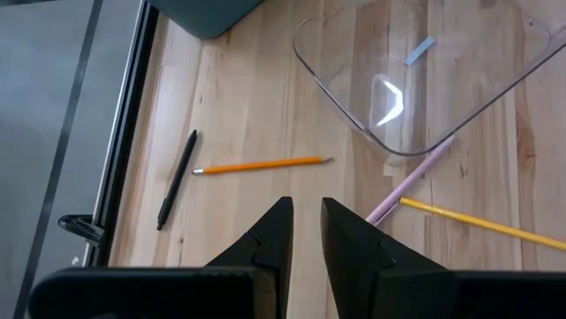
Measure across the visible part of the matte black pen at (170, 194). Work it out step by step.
True span: about 14.5 cm
Edges: (157, 229), (196, 131)
Span in the image = sqrt((196 - 157)^2 + (229 - 131)^2) = 105 px
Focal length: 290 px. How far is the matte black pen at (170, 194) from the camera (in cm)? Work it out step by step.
Depth = focal length * true span / span in the image = 290 * 14.5 / 105 = 40.0 cm
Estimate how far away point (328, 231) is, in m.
0.093
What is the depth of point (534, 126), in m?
0.298
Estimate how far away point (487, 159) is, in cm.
30.4
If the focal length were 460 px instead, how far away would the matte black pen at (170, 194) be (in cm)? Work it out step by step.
Depth = focal length * true span / span in the image = 460 * 14.5 / 105 = 63.5 cm
